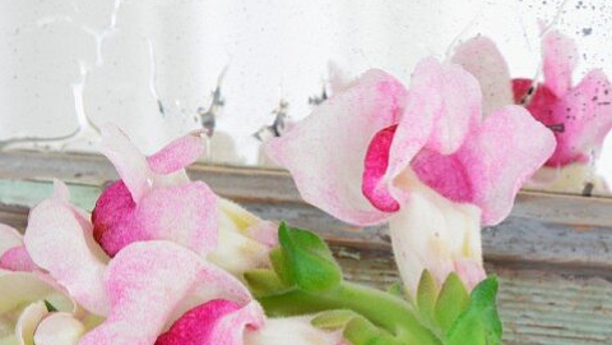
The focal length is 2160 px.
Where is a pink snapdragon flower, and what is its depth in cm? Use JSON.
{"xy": [417, 162], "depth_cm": 32.7}
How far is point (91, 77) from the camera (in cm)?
39.1
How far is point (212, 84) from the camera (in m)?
0.39
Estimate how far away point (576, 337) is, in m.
0.39
